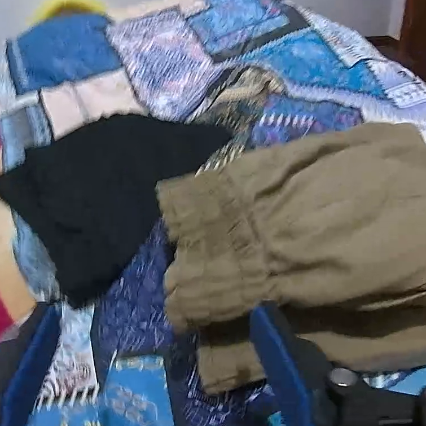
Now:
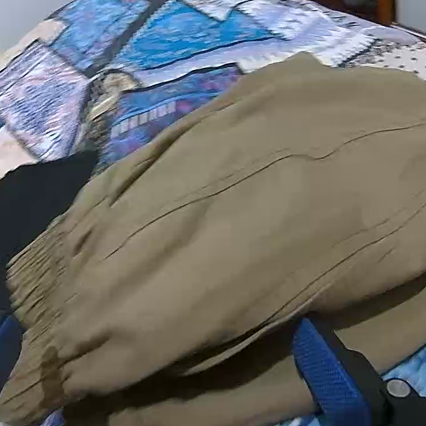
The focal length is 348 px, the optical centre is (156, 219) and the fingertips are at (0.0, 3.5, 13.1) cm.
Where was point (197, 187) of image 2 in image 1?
[380, 191]
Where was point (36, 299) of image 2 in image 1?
[197, 225]
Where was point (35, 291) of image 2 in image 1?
[195, 218]
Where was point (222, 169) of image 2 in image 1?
[386, 185]
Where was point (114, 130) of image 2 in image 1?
[263, 118]
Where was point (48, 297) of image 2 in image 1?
[212, 226]
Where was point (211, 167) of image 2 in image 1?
[380, 180]
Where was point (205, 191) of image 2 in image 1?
[381, 193]
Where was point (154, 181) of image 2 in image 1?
[333, 171]
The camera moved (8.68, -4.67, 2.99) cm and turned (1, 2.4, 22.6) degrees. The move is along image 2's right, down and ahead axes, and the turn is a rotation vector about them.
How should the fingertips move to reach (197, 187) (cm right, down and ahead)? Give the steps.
In image 1: (380, 191)
Lens distortion: too large to triangulate
Depth by eye ≈ 14.4 cm
Right of the camera = (x − centre x) × depth / focal length = (197 − 156) × 14.4 / 348 = 1.7 cm
Down from the camera = (y − centre y) × depth / focal length = (187 − 219) × 14.4 / 348 = -1.3 cm
From the fingertips = (right, down, depth) − fingertips = (1.7, -1.3, 14.4) − (0.0, 3.5, 13.1) = (1.7, -4.8, 1.3) cm
Would the fingertips close on that exact spot? no
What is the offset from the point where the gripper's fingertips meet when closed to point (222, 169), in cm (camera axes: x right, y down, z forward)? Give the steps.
In image 1: (386, 185)
Lens distortion: too large to triangulate
Depth by eye ≈ 14.9 cm
Right of the camera = (x − centre x) × depth / focal length = (222 − 156) × 14.9 / 348 = 2.8 cm
Down from the camera = (y − centre y) × depth / focal length = (169 − 219) × 14.9 / 348 = -2.1 cm
From the fingertips = (right, down, depth) − fingertips = (2.8, -2.1, 14.9) − (0.0, 3.5, 13.1) = (2.8, -5.6, 1.8) cm
Would the fingertips close on that exact spot? no
